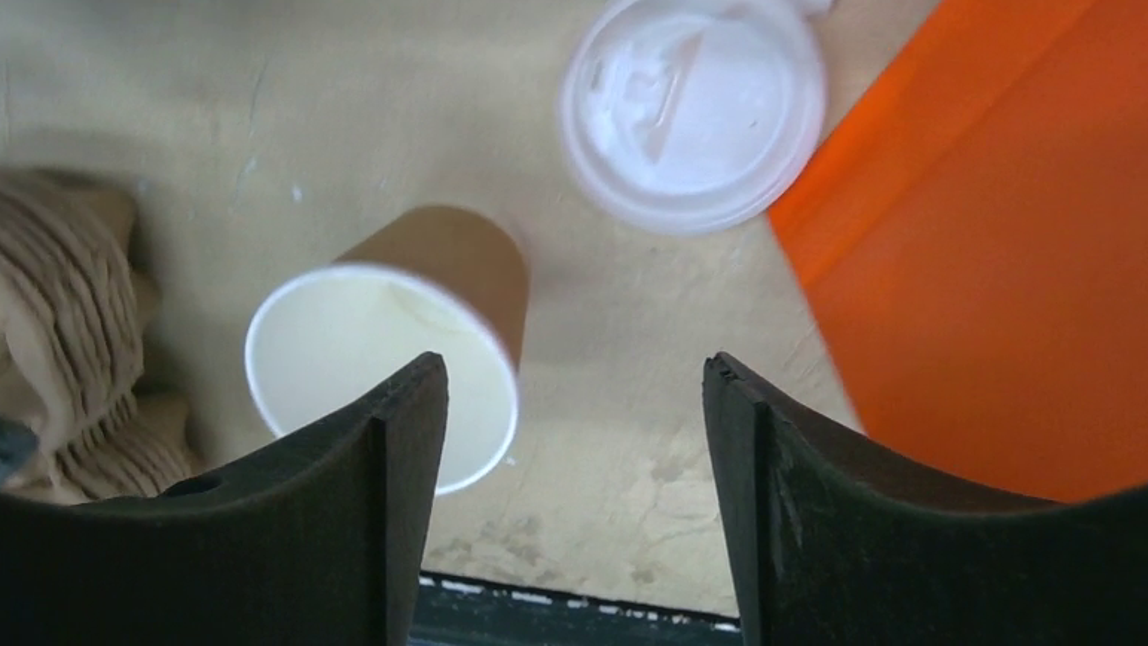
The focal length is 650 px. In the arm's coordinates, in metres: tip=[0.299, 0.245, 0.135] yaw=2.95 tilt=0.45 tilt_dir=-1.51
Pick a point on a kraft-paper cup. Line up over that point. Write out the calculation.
Kraft-paper cup: pixel (330, 359)
Spot straight below the gripper: (615, 202)
Offset right in the image: about -0.093 m
Offset up in the image: about -0.036 m
Image right, in the arm's axes = (cos(yaw), sin(yaw)) = (cos(2.95), sin(2.95)) = (-0.982, 0.190)
Image up, in the arm's axes = (-sin(yaw), cos(yaw)) = (-0.190, -0.982)
Move = offset right * image right + offset up * image up = -0.093 * (-0.982, 0.190) + (-0.036) * (-0.190, -0.982) = (0.098, 0.018) m
New position = tip + move = (0.299, 0.245) + (0.098, 0.018) = (0.397, 0.263) m
Distance to move = sqrt(0.098^2 + 0.018^2) = 0.100 m
Lined up before the move (within 0.02 m)? 0.100 >= 0.02, so no
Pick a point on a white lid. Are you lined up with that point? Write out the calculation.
White lid: pixel (693, 94)
Spot straight below the gripper: (615, 202)
Offset right in the image: about 0.027 m
Offset up in the image: about 0.043 m
Image right, in the arm's axes = (cos(yaw), sin(yaw)) = (cos(2.95), sin(2.95)) = (-0.982, 0.190)
Image up, in the arm's axes = (-sin(yaw), cos(yaw)) = (-0.190, -0.982)
Move = offset right * image right + offset up * image up = 0.027 * (-0.982, 0.190) + 0.043 * (-0.190, -0.982) = (-0.035, -0.037) m
New position = tip + move = (0.299, 0.245) + (-0.035, -0.037) = (0.264, 0.208) m
Distance to move = sqrt((-0.035)^2 + (-0.037)^2) = 0.051 m
Lined up (within 0.02 m)? 0.051 >= 0.02, so no
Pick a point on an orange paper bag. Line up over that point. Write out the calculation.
Orange paper bag: pixel (988, 215)
Spot straight below the gripper: (615, 202)
Offset right in the image: about 0.097 m
Offset up in the image: about 0.029 m, ignoring height (the point only appears below the landing spot because of the viewpoint)
Image right, in the arm's axes = (cos(yaw), sin(yaw)) = (cos(2.95), sin(2.95)) = (-0.982, 0.190)
Image up, in the arm's axes = (-sin(yaw), cos(yaw)) = (-0.190, -0.982)
Move = offset right * image right + offset up * image up = 0.097 * (-0.982, 0.190) + 0.029 * (-0.190, -0.982) = (-0.101, -0.010) m
New position = tip + move = (0.299, 0.245) + (-0.101, -0.010) = (0.198, 0.235) m
Distance to move = sqrt((-0.101)^2 + (-0.010)^2) = 0.101 m
Lined up before the move (within 0.02 m)? 0.101 >= 0.02, so no
